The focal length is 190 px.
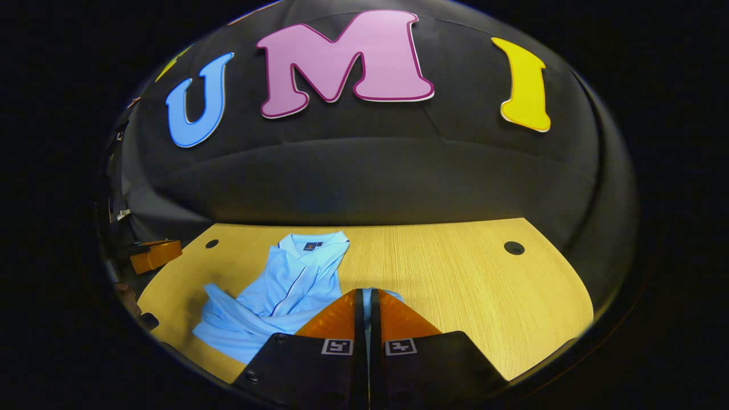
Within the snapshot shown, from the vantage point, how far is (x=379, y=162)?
0.350 metres

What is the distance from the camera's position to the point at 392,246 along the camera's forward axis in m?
0.395

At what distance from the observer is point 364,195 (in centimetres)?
40.8

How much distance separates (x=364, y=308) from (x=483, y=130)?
39.3 centimetres

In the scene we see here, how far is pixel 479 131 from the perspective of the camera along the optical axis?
0.282 meters

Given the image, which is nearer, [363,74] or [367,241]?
[363,74]

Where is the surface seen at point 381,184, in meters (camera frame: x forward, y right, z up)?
(0.385, 0.036, 0.062)

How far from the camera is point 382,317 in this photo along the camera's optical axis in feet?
0.306

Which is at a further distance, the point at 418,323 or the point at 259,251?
the point at 259,251

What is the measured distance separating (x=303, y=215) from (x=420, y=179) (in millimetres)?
309

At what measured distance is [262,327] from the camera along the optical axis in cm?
17.4

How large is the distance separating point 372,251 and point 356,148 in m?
0.242

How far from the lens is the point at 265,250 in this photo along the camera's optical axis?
408 millimetres

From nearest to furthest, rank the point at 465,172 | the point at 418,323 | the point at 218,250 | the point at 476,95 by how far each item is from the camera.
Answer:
the point at 418,323
the point at 476,95
the point at 465,172
the point at 218,250

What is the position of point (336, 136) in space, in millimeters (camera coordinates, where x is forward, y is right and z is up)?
(318, -55, 158)

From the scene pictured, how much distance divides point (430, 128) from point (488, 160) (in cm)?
15.5

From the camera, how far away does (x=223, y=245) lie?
1.391 ft

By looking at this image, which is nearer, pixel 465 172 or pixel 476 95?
pixel 476 95

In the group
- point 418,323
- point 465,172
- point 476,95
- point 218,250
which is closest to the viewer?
point 418,323

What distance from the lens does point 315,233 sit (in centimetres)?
46.8

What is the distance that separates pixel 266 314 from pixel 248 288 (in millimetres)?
85

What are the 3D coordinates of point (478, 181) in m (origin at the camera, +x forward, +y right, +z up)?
(0.355, 0.259, 0.074)

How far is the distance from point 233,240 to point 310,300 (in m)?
0.375
